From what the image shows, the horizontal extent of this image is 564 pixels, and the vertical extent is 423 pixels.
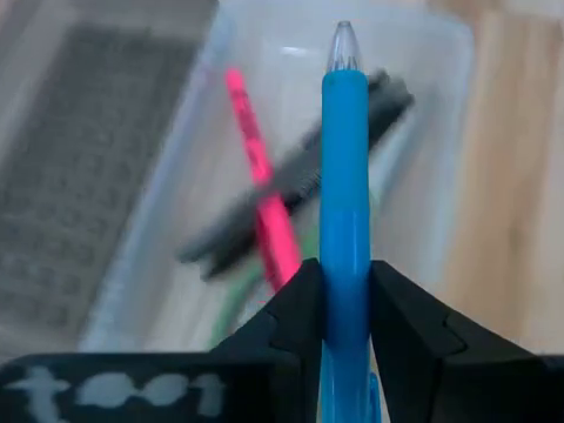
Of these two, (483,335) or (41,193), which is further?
(41,193)

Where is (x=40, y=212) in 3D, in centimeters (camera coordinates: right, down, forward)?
(-13.8, 0.0, 22.9)

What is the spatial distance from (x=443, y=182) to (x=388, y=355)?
137 millimetres

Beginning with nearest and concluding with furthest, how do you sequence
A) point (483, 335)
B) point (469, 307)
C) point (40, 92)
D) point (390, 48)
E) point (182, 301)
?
1. point (483, 335)
2. point (469, 307)
3. point (182, 301)
4. point (390, 48)
5. point (40, 92)

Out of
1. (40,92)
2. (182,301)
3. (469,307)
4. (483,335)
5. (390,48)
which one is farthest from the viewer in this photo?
(40,92)

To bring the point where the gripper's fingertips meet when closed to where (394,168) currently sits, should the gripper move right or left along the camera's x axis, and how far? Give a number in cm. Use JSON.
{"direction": "right", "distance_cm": 3.9}

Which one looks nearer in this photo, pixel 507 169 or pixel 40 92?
pixel 507 169

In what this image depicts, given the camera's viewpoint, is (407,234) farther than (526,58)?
No

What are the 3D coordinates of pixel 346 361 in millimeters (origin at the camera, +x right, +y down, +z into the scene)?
(16, 36, 91)

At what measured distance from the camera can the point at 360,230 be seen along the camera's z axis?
0.316ft

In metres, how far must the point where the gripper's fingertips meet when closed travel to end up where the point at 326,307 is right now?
0.016

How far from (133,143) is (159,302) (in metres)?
0.097

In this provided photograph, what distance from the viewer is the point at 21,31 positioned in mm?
250

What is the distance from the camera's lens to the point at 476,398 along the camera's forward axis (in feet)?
0.149

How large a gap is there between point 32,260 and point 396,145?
209 millimetres

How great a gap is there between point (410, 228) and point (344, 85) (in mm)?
106

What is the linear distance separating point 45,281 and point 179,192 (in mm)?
91

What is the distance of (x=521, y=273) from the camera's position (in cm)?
17.4

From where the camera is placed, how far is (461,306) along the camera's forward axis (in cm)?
17.5

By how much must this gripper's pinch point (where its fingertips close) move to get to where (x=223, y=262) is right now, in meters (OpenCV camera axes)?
(-0.048, 0.005, 0.084)

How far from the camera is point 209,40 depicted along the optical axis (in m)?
0.203

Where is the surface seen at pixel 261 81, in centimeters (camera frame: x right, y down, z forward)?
(-1.2, -7.7, 22.9)

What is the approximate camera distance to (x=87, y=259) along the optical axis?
0.704 feet

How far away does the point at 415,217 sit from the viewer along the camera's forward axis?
19.0cm

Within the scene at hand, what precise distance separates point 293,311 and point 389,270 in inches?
1.34

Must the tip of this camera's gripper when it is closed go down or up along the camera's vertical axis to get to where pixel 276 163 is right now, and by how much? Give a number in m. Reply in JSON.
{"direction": "up", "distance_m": 0.046}

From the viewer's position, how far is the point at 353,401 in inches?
3.54
